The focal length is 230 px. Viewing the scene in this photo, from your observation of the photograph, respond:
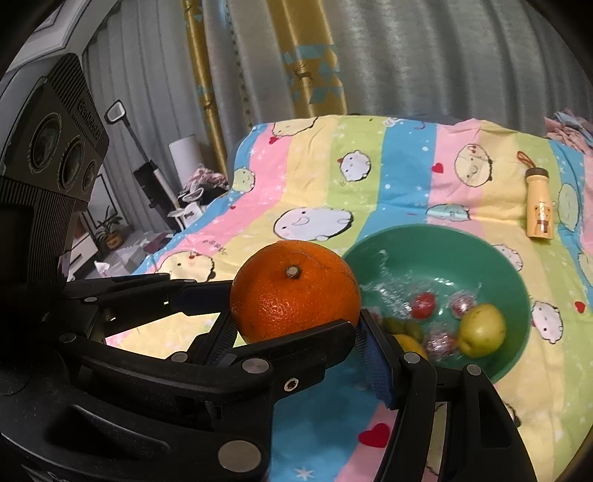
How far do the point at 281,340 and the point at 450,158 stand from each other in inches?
19.70

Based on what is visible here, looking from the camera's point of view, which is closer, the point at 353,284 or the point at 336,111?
the point at 353,284

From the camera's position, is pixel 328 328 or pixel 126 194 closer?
pixel 328 328

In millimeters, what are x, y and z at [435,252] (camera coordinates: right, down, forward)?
(175, -1, 247)

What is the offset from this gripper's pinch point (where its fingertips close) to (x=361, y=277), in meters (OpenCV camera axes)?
(0.075, -0.010, 0.123)

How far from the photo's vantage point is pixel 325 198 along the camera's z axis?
549mm

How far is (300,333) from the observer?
71 mm

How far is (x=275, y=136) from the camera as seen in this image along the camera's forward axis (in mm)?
589

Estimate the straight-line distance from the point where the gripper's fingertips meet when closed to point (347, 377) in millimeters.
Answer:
120

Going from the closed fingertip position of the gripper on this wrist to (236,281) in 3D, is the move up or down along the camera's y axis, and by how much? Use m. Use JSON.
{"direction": "up", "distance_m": 0.023}

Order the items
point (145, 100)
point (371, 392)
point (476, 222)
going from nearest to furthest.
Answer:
point (371, 392) < point (476, 222) < point (145, 100)

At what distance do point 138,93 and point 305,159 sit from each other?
5.007 feet

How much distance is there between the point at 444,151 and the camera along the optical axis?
1.232 ft

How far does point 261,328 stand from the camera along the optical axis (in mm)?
89

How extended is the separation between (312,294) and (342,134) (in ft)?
1.686

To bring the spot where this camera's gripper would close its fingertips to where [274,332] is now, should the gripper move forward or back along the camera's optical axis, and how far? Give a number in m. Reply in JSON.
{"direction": "back", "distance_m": 0.042}

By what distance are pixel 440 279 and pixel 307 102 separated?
0.866 meters

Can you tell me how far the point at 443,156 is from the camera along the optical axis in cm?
37.7

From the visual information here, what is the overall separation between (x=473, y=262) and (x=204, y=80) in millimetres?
1299

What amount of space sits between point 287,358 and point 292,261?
0.045 m

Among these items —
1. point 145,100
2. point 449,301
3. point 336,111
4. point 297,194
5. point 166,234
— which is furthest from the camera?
point 166,234

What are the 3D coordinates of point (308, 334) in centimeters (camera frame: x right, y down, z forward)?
(0.4, 2.6, 7.0)

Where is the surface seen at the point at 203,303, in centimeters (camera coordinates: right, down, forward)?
(-5.1, 2.8, 11.8)

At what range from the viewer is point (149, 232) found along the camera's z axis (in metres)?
1.791

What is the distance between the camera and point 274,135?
0.595 m

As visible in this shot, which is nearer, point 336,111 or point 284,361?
point 284,361

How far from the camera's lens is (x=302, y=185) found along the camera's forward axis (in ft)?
1.882
